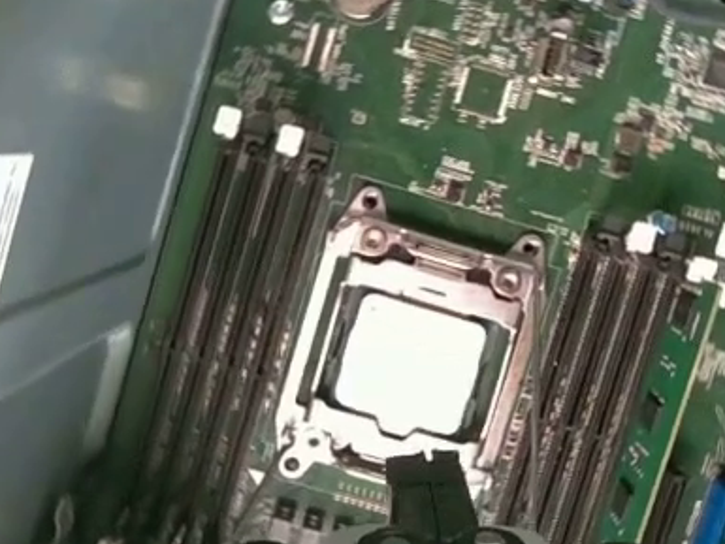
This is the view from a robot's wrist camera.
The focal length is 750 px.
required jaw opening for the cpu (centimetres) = 4.5
